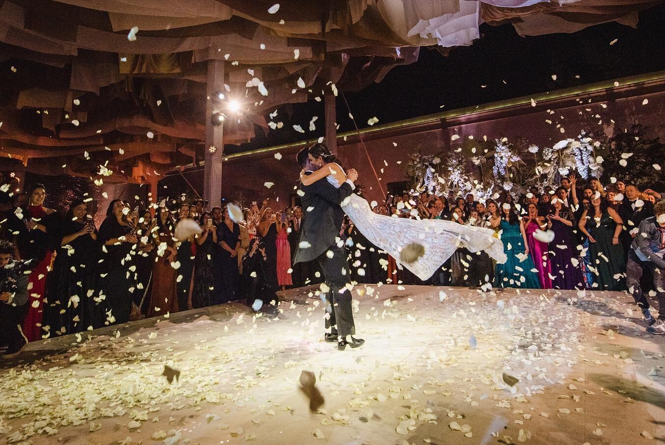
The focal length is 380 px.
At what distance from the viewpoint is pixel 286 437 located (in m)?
2.13

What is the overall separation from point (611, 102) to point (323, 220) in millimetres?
14863

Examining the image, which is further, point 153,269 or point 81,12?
point 81,12

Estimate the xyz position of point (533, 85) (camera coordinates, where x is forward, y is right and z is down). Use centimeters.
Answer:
(1508, 807, -549)

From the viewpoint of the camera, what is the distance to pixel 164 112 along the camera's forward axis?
1296 cm

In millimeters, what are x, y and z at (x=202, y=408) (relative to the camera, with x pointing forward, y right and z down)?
(2549, -867, 1240)

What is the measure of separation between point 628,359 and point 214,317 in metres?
4.89

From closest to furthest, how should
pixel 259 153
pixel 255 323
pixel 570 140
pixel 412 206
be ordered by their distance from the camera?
1. pixel 255 323
2. pixel 412 206
3. pixel 570 140
4. pixel 259 153

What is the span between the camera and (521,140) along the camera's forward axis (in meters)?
14.9

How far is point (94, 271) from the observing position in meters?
5.31

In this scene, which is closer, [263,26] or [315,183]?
[315,183]

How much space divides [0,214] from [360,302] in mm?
5059

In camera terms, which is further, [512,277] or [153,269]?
[512,277]

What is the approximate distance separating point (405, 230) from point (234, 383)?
109 inches

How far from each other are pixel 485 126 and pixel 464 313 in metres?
12.9

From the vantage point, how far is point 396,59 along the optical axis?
10437mm

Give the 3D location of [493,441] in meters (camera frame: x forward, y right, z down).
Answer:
(2.01, 0.86, 1.17)

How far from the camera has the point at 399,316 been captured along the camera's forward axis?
17.6 feet

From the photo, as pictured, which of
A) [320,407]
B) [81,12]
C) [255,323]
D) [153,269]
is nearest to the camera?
[320,407]

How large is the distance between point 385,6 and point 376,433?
7.88 meters

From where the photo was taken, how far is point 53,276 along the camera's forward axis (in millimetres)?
5059

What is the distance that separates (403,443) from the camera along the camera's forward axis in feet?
6.47

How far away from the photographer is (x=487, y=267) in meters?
7.75
